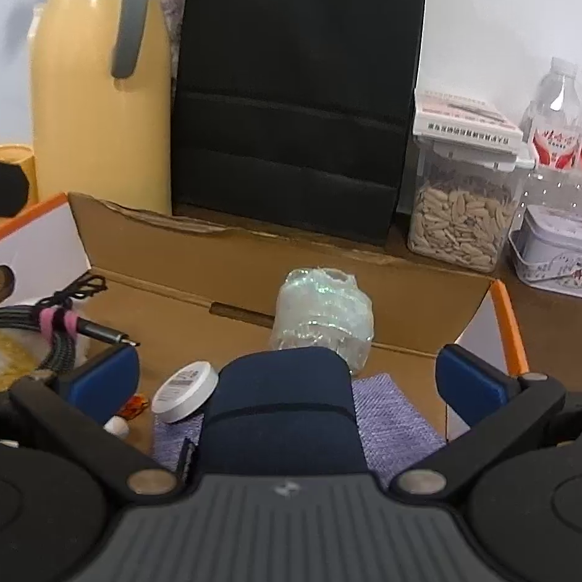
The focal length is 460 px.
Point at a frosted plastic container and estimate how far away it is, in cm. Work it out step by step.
Position in the image: (324, 307)
Opposite edges: (277, 301), (372, 330)
Span in pixels = √((372 − 277)² + (330 − 301)²) = 99 px
True span ≈ 6.0 cm
Depth = focal length × true span / span in pixels = 460 × 6.0 / 99 = 27.9 cm
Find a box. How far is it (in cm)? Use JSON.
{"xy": [193, 288], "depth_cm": 33.8}
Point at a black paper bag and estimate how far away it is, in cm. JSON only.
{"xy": [303, 23], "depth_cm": 41.2}
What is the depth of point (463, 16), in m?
0.455
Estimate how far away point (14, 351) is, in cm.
19.3
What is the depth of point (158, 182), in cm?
42.7
